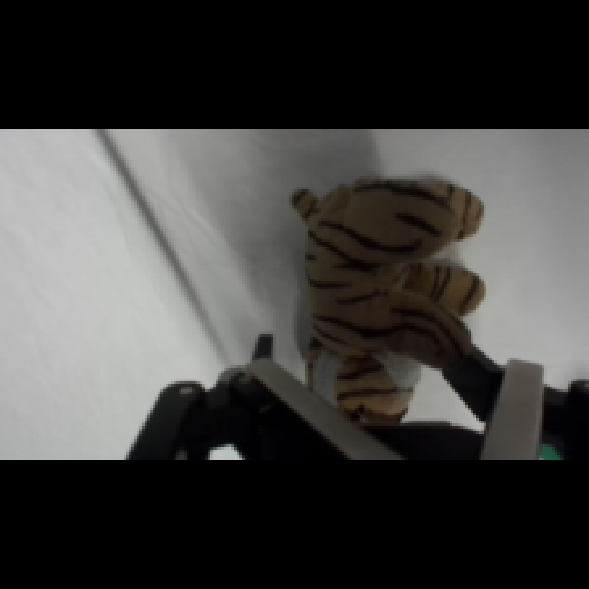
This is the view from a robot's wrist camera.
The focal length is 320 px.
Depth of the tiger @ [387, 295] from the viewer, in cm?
It's about 13.5 cm away.
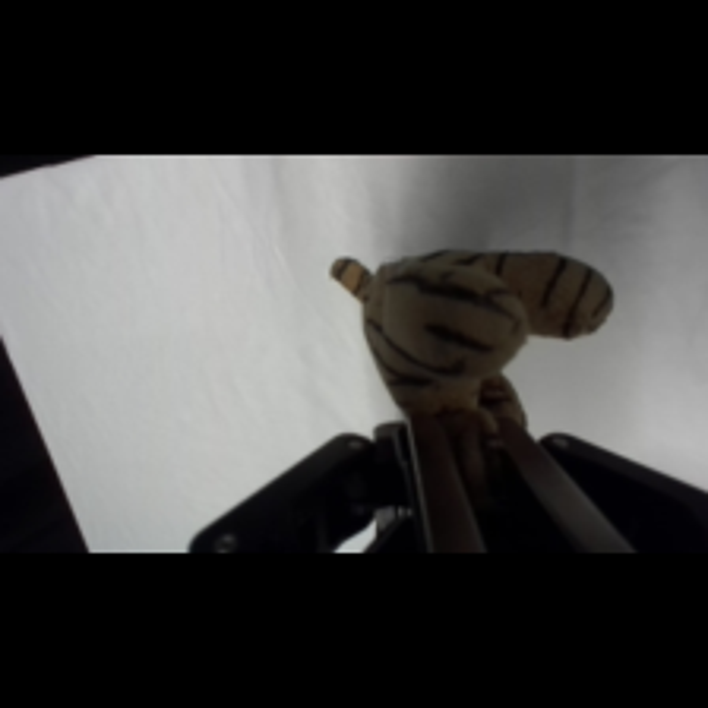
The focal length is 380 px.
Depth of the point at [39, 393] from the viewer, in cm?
It's about 40.8 cm away.
